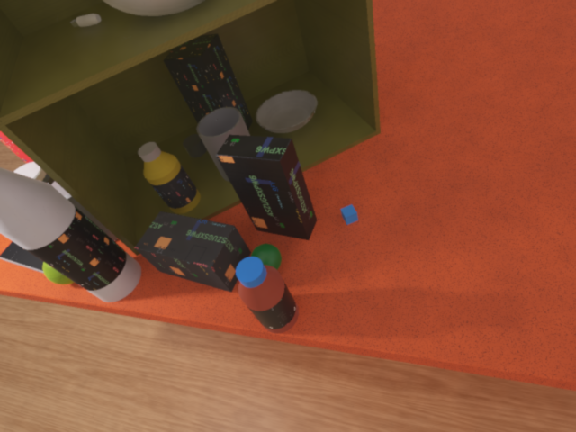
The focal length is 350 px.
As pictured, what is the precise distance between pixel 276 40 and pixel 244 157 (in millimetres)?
417

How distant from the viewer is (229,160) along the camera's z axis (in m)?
0.428

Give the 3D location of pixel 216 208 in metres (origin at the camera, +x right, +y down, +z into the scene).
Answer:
(-0.120, -0.013, 0.593)

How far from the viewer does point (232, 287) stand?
495mm

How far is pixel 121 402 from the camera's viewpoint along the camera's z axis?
117.6cm

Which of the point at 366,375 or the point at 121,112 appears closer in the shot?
the point at 121,112

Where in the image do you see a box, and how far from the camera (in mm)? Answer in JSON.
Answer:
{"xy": [194, 249], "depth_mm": 466}

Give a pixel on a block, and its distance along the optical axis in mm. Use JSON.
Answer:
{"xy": [349, 214], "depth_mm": 504}

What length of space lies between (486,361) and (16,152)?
85.4 centimetres

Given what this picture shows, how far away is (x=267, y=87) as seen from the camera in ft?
2.545

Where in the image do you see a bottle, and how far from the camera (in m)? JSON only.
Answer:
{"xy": [266, 295], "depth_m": 0.375}

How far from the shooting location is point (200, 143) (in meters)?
0.679

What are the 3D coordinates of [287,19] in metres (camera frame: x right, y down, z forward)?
(-0.001, -0.387, 0.695)

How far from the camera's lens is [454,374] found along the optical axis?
98.5cm

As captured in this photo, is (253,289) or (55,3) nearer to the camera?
(253,289)

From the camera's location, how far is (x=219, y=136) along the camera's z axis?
0.542m

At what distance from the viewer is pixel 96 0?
0.561 metres

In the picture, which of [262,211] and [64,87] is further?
[262,211]

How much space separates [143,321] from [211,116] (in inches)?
40.89

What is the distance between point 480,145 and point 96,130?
676mm
